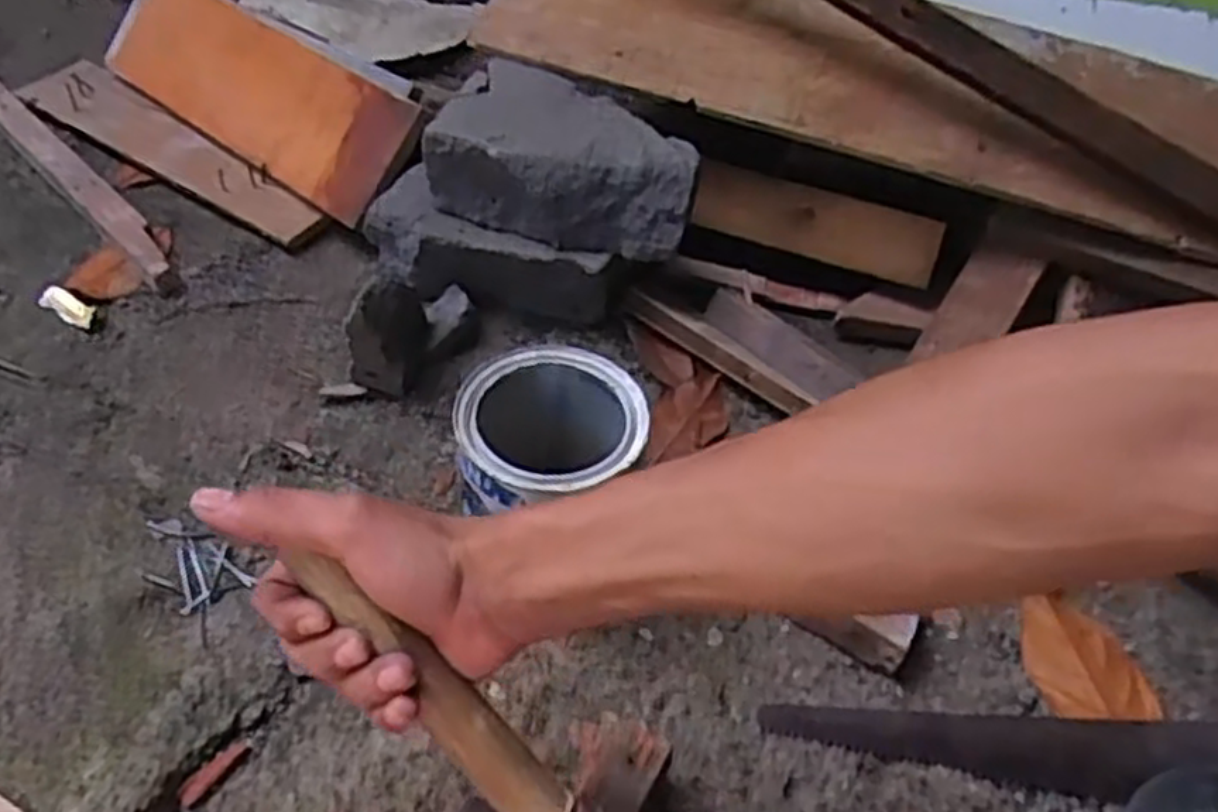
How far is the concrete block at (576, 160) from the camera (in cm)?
77.5
